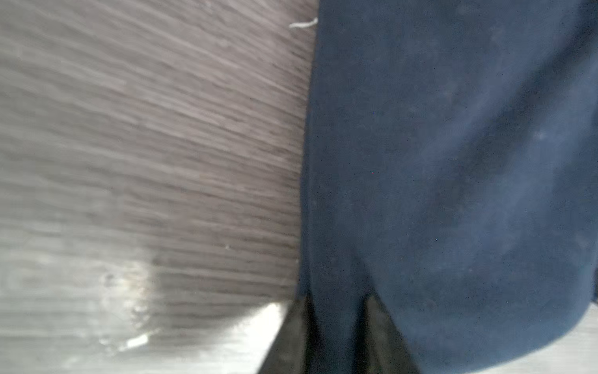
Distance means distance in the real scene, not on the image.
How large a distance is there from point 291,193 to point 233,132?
0.029m

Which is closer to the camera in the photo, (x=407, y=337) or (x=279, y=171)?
(x=279, y=171)

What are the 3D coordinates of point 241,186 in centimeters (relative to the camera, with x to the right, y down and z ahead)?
(-1.9, -0.1, 9.4)

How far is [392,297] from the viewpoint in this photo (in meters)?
0.111

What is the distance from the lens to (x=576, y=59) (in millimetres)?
83

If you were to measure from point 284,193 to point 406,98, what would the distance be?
0.176 feet

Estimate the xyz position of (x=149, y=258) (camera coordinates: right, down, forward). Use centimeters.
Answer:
(-4.6, 2.0, 9.2)

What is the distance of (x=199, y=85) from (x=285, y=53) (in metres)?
0.028

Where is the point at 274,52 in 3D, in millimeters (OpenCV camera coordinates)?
(-8, -41, 85)

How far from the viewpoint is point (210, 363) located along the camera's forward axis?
0.107 meters

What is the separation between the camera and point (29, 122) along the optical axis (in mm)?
75

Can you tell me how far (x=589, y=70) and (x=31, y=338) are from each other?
0.202m

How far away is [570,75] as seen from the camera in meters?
0.084

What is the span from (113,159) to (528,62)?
0.140 metres

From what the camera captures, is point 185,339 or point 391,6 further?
point 185,339

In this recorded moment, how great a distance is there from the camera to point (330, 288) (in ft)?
0.320

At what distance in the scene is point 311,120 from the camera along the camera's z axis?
92 millimetres

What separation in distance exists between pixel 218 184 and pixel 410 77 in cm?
7.3

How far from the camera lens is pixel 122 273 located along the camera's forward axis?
0.091m

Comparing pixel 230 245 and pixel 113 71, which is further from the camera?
pixel 230 245

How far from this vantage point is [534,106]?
0.085 metres
